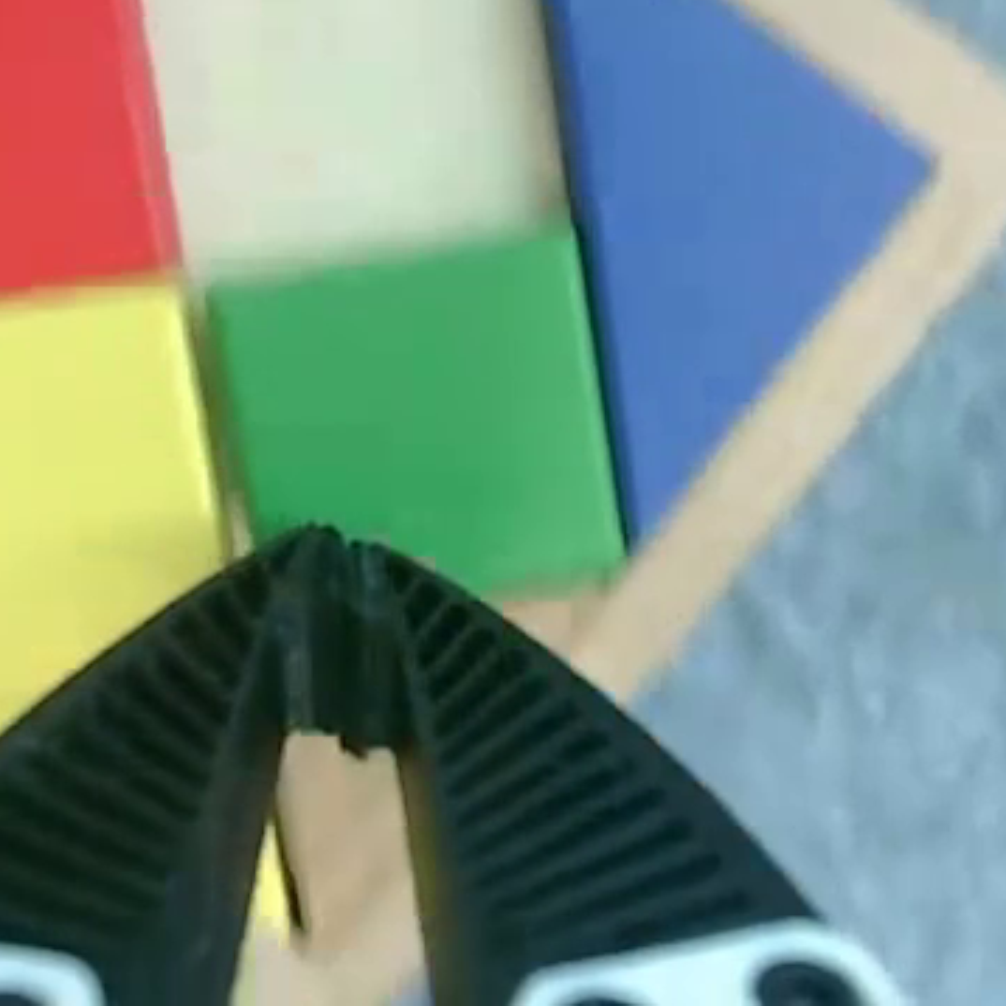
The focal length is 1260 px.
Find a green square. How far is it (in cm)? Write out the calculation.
Position in the image: (411, 403)
Opposite edges: (234, 459), (600, 401)
Apparent span = √((600 - 234)² + (459 - 401)²) = 371 px
True span ≈ 3.4 cm
Distance = focal length · true span / apparent span = 1260 · 3.4 / 371 = 11.5 cm
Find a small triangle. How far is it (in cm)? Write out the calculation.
Position in the image: (737, 184)
Opposite edges: (577, 209), (918, 153)
Apparent span = √((918 - 577)² + (209 - 153)²) = 346 px
True span ≈ 3.1 cm
Distance = focal length · true span / apparent span = 1260 · 3.1 / 346 = 11.3 cm
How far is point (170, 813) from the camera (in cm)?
8.8
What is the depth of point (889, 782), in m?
0.13
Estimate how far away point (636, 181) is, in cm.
11.4
